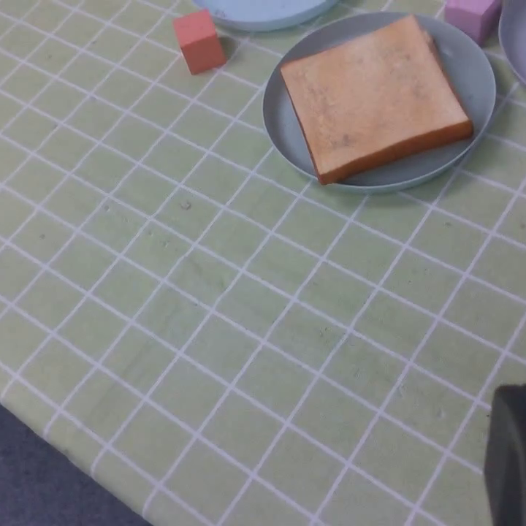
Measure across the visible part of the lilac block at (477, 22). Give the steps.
Physical span ≈ 4.2 cm
Opposite edges: (447, 22), (497, 22)
Span in the image = 497 - 447 = 50 px
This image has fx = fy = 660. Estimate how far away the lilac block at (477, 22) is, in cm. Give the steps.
Distance = focal length · physical span / span in the image = 660 · 4.2 / 50 = 55.4 cm
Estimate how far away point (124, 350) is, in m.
0.49
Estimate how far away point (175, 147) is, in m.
0.58
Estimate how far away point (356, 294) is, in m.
0.48
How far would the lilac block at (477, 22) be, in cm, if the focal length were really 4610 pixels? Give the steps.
Distance = focal length · physical span / span in the image = 4610 · 4.2 / 50 = 387.2 cm
